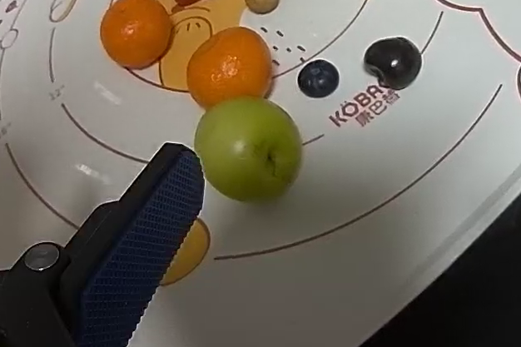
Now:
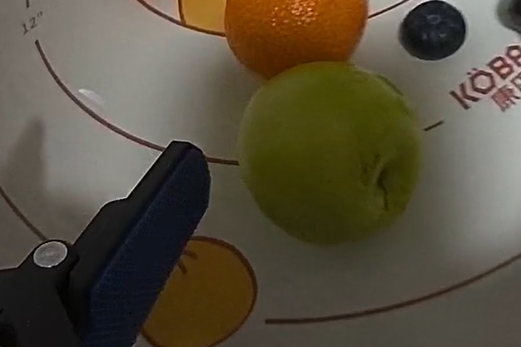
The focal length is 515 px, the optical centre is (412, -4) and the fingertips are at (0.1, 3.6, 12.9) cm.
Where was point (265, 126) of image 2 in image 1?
[206, 132]
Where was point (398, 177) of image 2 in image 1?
[281, 156]
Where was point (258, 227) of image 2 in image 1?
[211, 197]
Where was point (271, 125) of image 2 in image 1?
[210, 131]
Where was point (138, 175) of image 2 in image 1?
[130, 181]
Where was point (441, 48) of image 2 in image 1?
[321, 90]
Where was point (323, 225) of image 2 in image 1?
[242, 188]
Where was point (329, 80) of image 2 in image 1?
[243, 104]
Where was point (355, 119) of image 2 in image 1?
[256, 124]
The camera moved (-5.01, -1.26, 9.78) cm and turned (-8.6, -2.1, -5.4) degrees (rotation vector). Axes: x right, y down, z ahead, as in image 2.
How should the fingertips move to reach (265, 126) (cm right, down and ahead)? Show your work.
Same point in image 1: (206, 132)
Lens distortion: too large to triangulate
Depth by eye ~ 11.7 cm
Right of the camera ~ -3.5 cm
Down from the camera ~ 3.1 cm
Offset = (right, down, depth) - fingertips = (-3.5, 3.1, 11.7) - (0.1, 3.6, 12.9) = (-3.6, -0.5, -1.2) cm
Is that point where the fingertips would close? maybe
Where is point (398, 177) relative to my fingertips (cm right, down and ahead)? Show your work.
Same point in image 1: (281, 156)
Lens distortion: large, but it mostly cancels out here
With the camera's turn undone = (281, 156) rotated by (8.6, 2.1, 5.4) degrees = (295, 62)
Shift in y = 62 - 177 = -115 px
Pixels from centre = 62 - (-4) = 66 px
Depth = (focal length * move down - pixels from centre * move ahead) / shift = (515 * (-1.26) - 66 * 9.78) / (-115) = (-648.9 - 645.48) / (-115) = -1294.38 / (-115) = 11.3 cm
Right of the camera ~ -0.3 cm
Down from the camera ~ 4.1 cm
Offset = (right, down, depth) - fingertips = (-0.3, 4.1, 11.3) - (0.1, 3.6, 12.9) = (-0.4, 0.5, -1.6) cm
Is that point where the fingertips would close? yes
